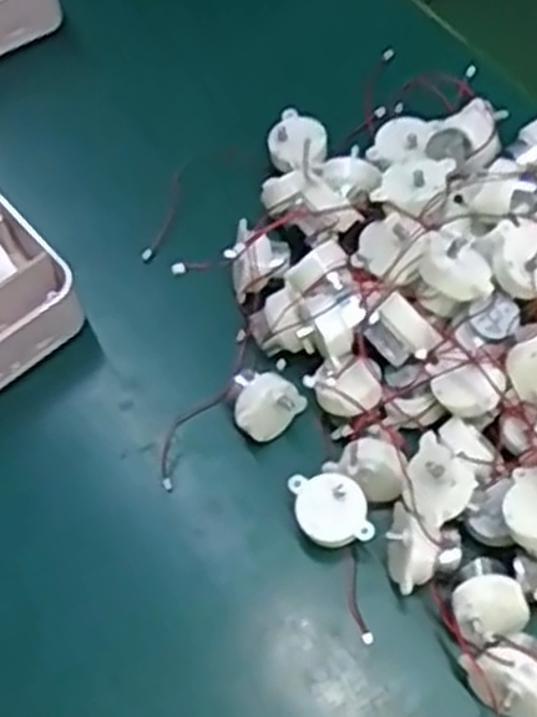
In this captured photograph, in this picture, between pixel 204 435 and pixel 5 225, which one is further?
pixel 5 225

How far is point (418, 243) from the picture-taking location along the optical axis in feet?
1.46

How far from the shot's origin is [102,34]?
60.4 cm

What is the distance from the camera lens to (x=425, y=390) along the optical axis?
451 mm

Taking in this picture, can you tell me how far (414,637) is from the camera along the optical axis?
418mm

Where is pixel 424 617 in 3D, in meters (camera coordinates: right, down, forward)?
(0.072, 0.119, 0.422)

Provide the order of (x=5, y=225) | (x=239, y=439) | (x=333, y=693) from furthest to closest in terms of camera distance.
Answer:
(x=5, y=225), (x=239, y=439), (x=333, y=693)

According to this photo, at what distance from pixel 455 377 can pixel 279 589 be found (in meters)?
0.13

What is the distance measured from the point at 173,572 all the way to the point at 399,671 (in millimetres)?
119

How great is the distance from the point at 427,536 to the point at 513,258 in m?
0.13

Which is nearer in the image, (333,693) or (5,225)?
(333,693)

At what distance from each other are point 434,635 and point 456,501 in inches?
2.59

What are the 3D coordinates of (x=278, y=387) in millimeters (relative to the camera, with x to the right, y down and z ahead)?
(5, 14, 450)

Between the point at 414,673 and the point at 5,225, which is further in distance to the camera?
the point at 5,225

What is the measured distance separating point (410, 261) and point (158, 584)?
0.20 metres

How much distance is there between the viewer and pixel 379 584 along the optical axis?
425 millimetres

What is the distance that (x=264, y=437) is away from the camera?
459 mm

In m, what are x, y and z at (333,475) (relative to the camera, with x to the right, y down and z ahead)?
(0.030, 0.055, 0.432)

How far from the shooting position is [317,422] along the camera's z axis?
46.7 centimetres

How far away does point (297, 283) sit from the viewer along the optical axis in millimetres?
484

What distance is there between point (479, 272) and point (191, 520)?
0.18 meters

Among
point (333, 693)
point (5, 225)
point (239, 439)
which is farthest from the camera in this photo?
point (5, 225)

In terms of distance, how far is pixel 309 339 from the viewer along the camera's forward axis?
0.46 m
